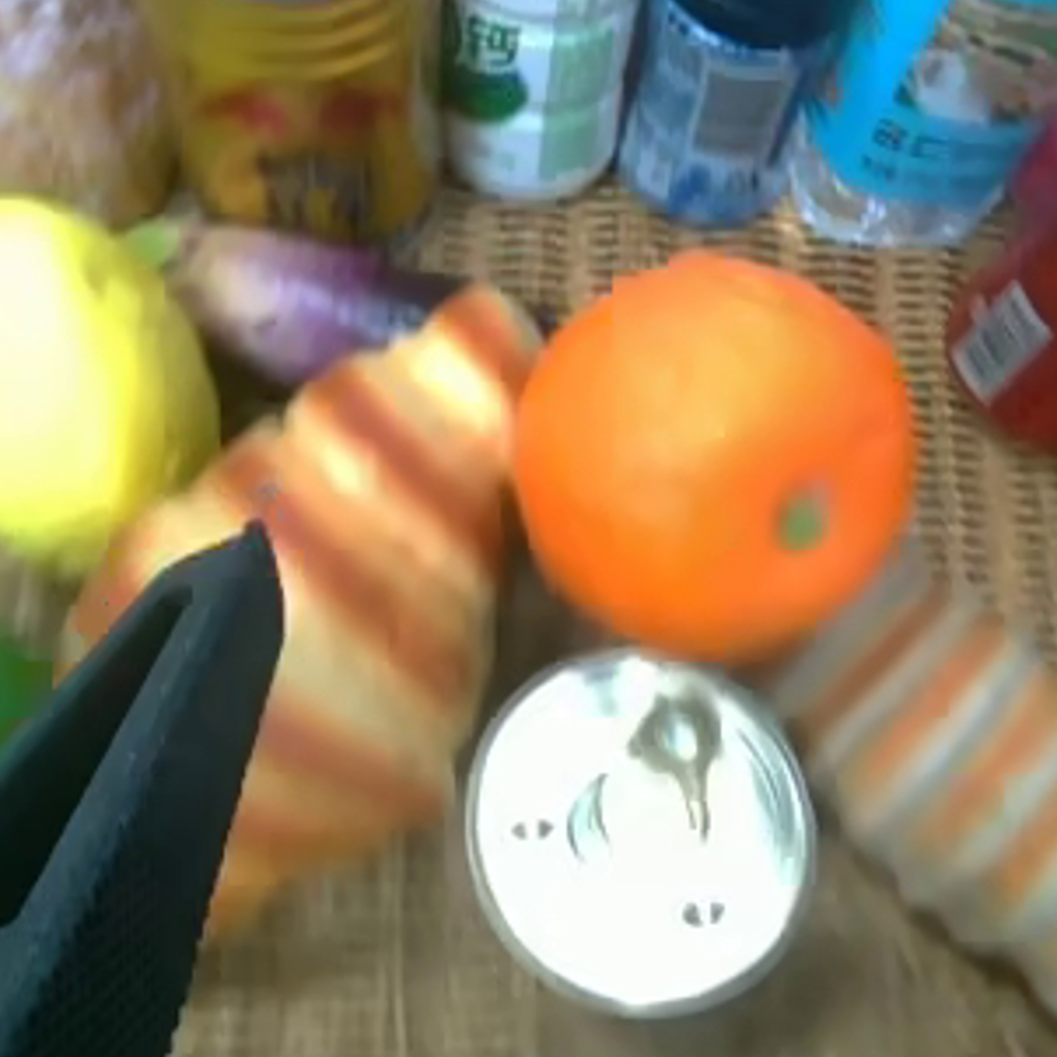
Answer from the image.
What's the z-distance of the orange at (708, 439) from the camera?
The orange at (708, 439) sits 187 mm from the camera.
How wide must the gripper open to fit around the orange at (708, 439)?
The width across the orange at (708, 439) works out to 73 mm.
